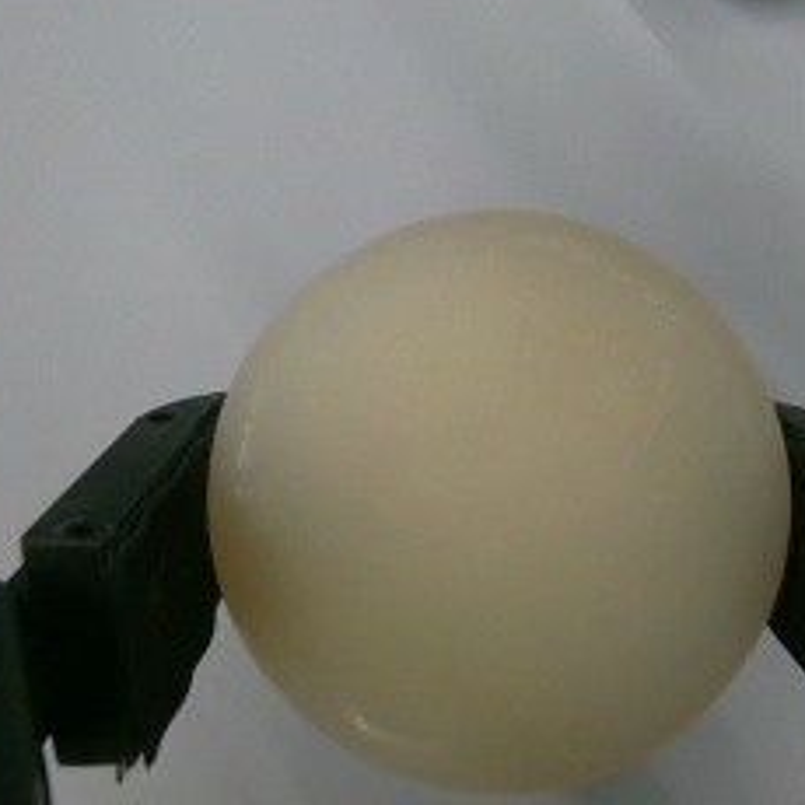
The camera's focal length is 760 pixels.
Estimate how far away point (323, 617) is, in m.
0.078
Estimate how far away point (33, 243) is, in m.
0.168
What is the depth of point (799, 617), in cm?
8.4
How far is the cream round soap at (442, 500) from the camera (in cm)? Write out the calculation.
True size: about 6.1 cm
Opposite edges: (211, 500), (785, 500)
Size in the image = 785 - 211 = 574 px
Distance = focal length * true size / size in the image = 760 * 6.1 / 574 = 8.1 cm
